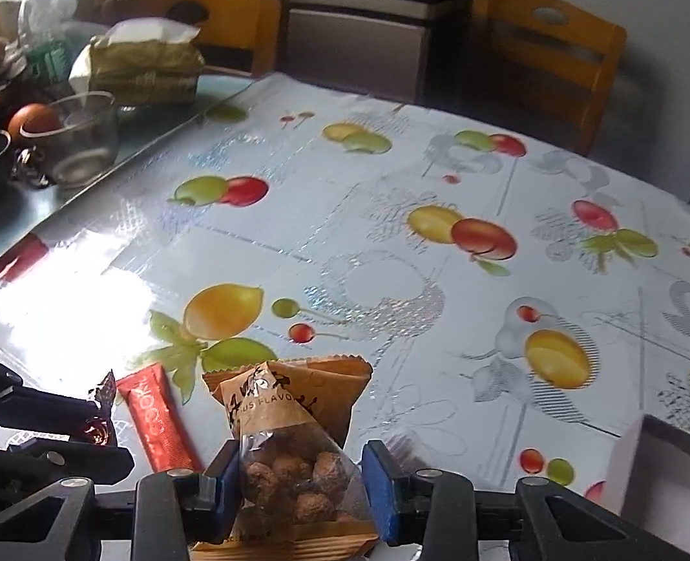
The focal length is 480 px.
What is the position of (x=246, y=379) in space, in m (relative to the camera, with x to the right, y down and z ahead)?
(-0.031, 0.031, 0.149)

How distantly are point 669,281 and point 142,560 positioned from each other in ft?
1.648

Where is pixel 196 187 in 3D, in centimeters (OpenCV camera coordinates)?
(-14.8, -9.7, 46.5)

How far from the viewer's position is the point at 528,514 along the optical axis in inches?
2.89

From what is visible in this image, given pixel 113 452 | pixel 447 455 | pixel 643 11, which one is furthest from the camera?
pixel 643 11

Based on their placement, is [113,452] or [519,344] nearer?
[113,452]

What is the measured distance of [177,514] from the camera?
0.237ft

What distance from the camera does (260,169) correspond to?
1.624 feet

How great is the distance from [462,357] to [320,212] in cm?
19.3

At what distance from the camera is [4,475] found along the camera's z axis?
113 mm

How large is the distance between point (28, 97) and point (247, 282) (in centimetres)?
50.7

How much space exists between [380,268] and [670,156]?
1.313m

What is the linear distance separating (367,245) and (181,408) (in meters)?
0.206

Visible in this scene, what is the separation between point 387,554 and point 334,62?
46.59 inches

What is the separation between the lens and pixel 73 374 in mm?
288

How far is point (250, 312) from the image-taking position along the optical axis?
1.122 feet

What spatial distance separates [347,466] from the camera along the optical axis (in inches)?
5.17

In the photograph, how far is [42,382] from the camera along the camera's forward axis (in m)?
0.280

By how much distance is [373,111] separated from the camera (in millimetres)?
624

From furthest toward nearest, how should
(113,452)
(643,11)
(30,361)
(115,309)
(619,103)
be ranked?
(619,103), (643,11), (115,309), (30,361), (113,452)

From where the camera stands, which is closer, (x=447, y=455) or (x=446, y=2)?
(x=447, y=455)

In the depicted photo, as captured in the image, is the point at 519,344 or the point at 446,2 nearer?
the point at 519,344

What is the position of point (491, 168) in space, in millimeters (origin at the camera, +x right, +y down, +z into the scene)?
(169, -132, 529)
